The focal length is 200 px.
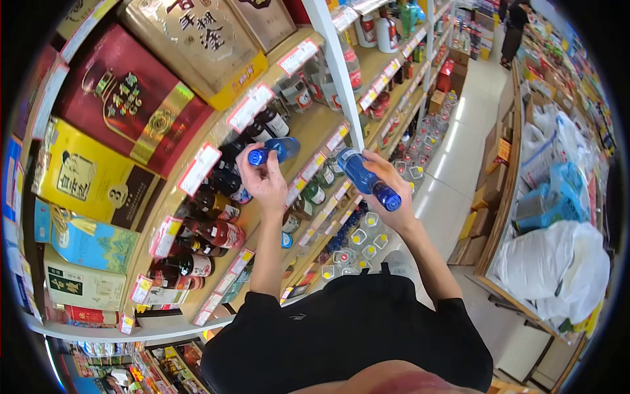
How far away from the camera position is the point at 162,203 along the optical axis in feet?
0.917

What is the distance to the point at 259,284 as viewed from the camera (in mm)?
444

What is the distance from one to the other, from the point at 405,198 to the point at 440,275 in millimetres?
204

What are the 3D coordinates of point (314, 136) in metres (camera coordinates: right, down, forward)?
(0.004, -0.194, 0.587)

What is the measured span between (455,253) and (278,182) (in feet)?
5.224

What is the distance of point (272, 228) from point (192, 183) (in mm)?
199

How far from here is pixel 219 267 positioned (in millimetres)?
548

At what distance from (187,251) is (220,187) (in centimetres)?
20.9

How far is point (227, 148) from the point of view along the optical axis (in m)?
0.516

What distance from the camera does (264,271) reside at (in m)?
0.445

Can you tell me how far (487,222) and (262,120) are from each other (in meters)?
1.467

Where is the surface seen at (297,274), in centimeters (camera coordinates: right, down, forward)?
(-9.0, 41.3, 109.9)

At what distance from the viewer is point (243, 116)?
1.002ft

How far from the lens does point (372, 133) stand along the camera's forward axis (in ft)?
2.843

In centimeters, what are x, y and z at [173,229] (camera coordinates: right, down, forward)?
(-25.2, 4.9, 30.1)

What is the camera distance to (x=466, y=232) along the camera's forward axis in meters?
1.267

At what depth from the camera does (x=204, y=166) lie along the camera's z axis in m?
0.298

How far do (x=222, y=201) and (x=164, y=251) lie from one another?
238 mm
